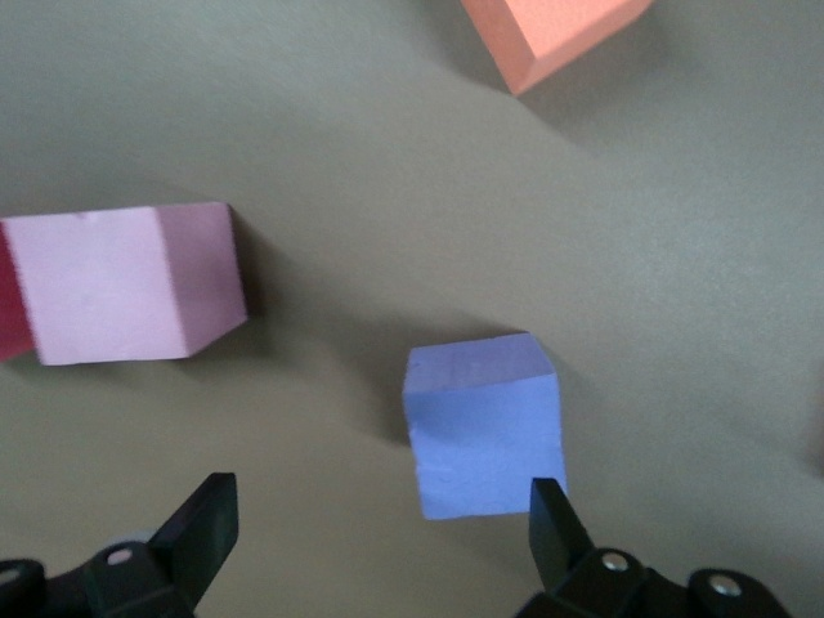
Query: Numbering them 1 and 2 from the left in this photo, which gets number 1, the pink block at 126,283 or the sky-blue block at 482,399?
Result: the pink block
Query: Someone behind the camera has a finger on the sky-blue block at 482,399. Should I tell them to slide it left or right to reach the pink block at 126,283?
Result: left
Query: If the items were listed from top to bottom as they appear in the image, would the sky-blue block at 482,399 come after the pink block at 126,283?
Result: yes
